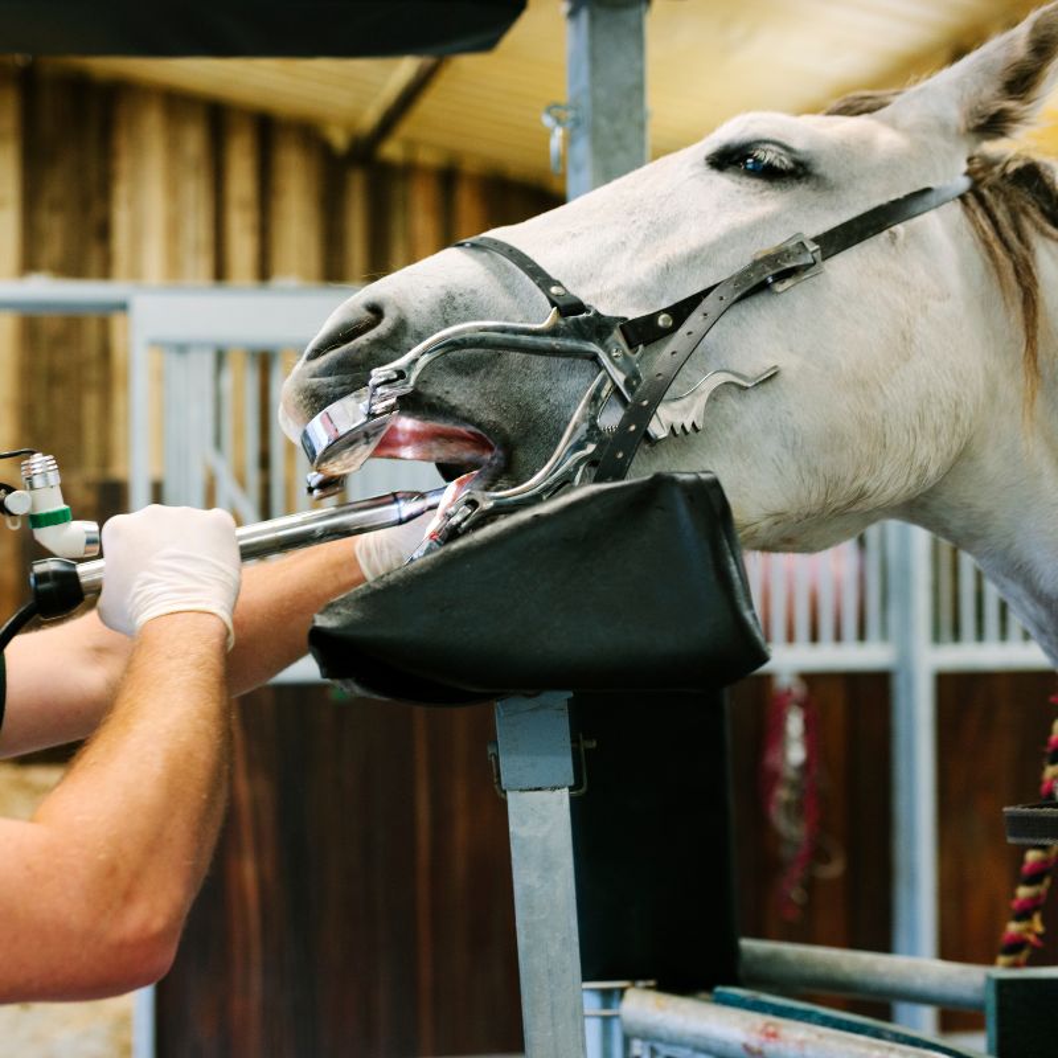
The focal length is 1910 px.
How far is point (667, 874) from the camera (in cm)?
175.0
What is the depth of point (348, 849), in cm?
263.9
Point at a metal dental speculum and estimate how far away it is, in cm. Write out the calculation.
Position in the image: (614, 351)
Edge pixels: (312, 478), (968, 187)
Size in the image = √((968 - 312)² + (478 - 187)²) = 718 px
Actual size ≈ 53.4 cm
Depth = focal length × actual size / size in the image = 1910 × 53.4 / 718 = 142.1 cm
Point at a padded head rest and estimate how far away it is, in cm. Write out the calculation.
Position in the image: (560, 605)
Edge pixels: (314, 648), (742, 569)
Size in the image = √((742 - 314)² + (648 - 569)²) = 435 px
Actual size ≈ 29.1 cm
Depth = focal length × actual size / size in the image = 1910 × 29.1 / 435 = 127.8 cm
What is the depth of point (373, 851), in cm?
265.0
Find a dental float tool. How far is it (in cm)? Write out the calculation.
Position in the image: (250, 540)
Edge pixels: (0, 635), (441, 496)
Size in the image = √((441 - 0)² + (635 - 496)²) = 462 px
Actual size ≈ 34.1 cm
Depth = focal length × actual size / size in the image = 1910 × 34.1 / 462 = 141.0 cm
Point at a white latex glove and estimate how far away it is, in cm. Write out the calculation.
Position in the image: (169, 566)
Edge pixels: (103, 581), (238, 550)
Size in the image = √((238 - 103)² + (581 - 550)²) = 139 px
Actual size ≈ 10.7 cm
Depth = focal length × actual size / size in the image = 1910 × 10.7 / 139 = 147.0 cm
